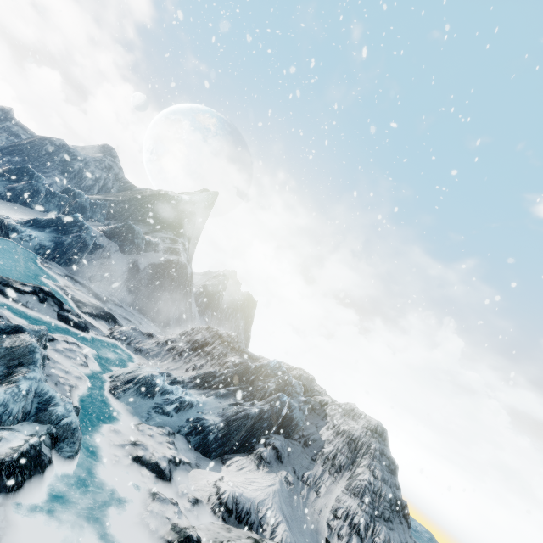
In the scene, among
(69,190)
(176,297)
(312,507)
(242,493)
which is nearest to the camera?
(242,493)

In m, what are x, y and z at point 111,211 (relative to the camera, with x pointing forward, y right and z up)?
(53.78, -31.68, 11.85)

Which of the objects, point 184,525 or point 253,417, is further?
point 253,417

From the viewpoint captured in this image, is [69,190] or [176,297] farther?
[69,190]

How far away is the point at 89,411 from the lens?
377 inches

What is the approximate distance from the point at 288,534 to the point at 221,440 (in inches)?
170

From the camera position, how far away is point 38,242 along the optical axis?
2973 centimetres

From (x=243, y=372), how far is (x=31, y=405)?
11347 millimetres

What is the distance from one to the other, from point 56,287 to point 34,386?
59.8 ft

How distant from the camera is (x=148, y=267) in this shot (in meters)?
42.3

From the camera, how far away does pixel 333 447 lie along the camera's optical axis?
44.2 feet

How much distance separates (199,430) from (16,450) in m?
7.72

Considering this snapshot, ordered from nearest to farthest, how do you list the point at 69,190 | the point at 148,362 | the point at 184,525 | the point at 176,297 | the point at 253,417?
1. the point at 184,525
2. the point at 253,417
3. the point at 148,362
4. the point at 176,297
5. the point at 69,190

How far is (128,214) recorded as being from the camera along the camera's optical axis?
182ft

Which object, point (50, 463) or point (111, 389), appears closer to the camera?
point (50, 463)

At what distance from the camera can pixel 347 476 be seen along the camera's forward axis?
1236 cm

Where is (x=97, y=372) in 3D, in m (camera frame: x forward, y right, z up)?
(12.49, -8.02, -4.67)

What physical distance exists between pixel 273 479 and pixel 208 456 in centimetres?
285

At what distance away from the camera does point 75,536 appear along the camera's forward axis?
533 cm

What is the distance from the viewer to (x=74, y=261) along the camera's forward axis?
108 feet

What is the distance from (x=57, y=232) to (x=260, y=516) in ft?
121

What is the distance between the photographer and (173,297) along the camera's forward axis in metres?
43.2

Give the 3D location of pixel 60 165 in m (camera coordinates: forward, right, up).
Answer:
(76.25, -59.21, 29.67)
